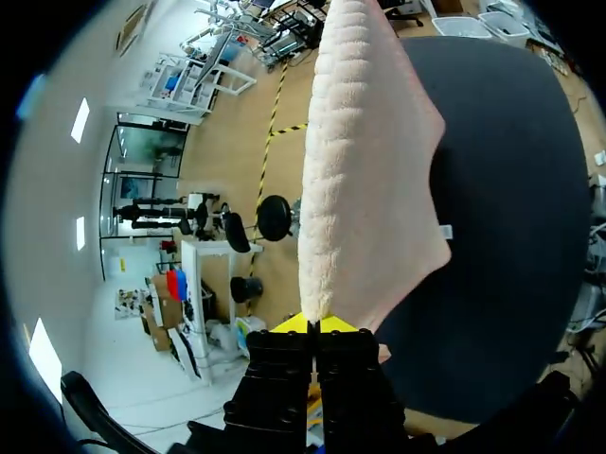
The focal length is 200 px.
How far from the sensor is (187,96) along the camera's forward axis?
2261 mm

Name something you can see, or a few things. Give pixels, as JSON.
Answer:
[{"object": "towel", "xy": [365, 189]}]

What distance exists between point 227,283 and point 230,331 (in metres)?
0.579

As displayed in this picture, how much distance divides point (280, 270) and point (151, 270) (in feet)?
11.243

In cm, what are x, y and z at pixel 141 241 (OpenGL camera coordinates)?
(-346.1, -15.5, -302.8)

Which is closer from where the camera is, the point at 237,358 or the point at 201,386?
the point at 201,386

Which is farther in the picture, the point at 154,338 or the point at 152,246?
the point at 152,246

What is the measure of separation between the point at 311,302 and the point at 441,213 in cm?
39.1

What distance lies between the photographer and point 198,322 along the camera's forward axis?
1.343m

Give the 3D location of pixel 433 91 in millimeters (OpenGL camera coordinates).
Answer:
(312, 365, -341)

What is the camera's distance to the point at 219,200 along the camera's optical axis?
7.657 ft

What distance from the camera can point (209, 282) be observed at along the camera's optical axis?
2.510 metres

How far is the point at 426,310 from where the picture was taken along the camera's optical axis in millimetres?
386

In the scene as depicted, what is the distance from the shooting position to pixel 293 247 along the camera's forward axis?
157.4cm

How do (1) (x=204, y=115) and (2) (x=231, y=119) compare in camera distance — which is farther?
(1) (x=204, y=115)

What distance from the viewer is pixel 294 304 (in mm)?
1585

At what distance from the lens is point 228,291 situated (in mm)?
2202

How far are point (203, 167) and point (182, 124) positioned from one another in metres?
1.811
